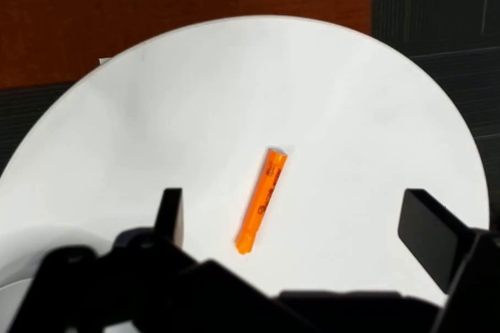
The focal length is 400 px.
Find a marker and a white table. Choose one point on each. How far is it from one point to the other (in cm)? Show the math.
Marker: at (260, 202), depth ≈ 40.1 cm
White table: at (326, 96), depth ≈ 41.3 cm
Offset across the image ≈ 12.8 cm
Depth offset = 41.3 - 40.1 = 1.2 cm
Distance = sqrt(offset across the image^2 + depth offset^2) = sqrt(12.8^2 + 1.2^2) = 12.9 cm
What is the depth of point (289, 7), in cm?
110.1
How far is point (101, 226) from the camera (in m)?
0.41
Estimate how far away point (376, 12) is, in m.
1.15
